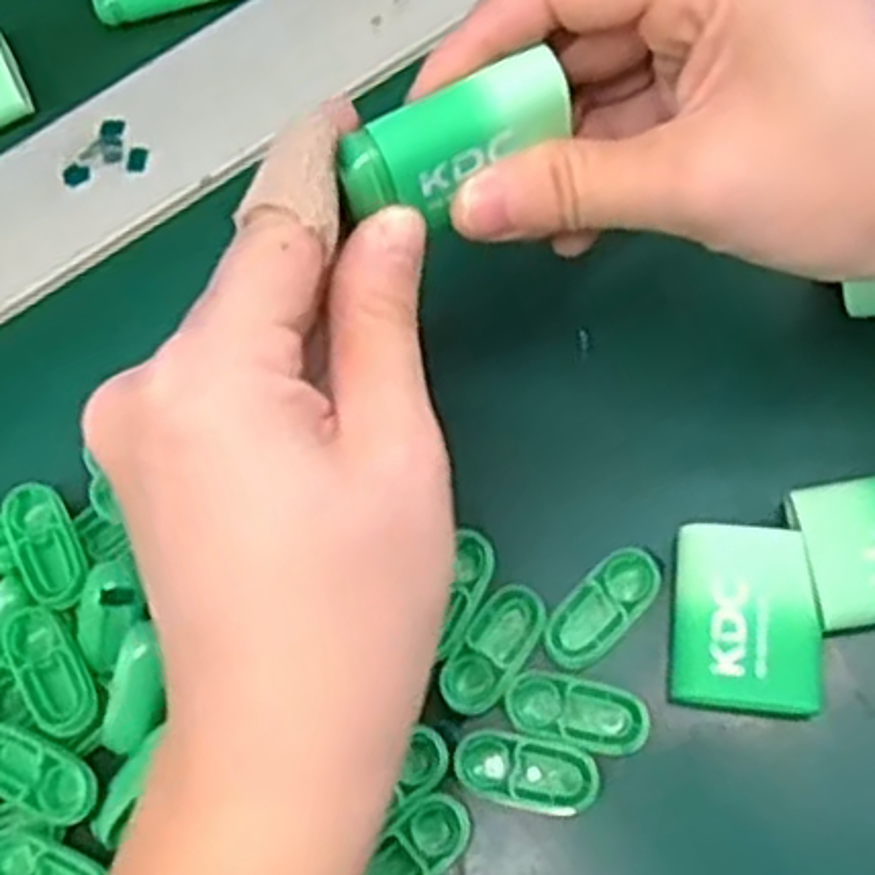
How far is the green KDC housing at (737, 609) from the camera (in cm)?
29.3
